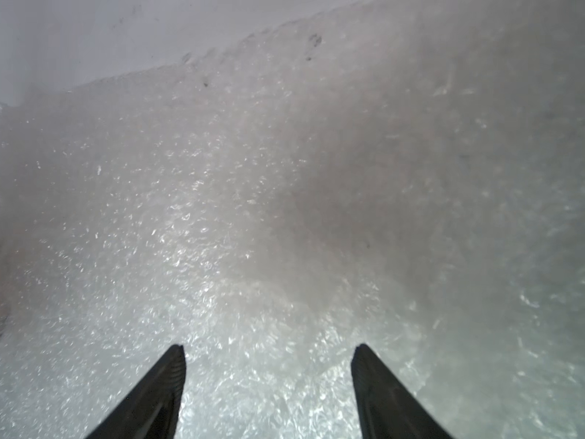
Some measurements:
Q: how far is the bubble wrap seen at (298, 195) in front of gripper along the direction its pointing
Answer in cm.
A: 7.2 cm
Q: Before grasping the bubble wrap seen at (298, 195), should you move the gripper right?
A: yes
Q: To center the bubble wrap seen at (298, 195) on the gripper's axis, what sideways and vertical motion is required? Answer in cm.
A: 1.6 cm right and 3.4 cm up
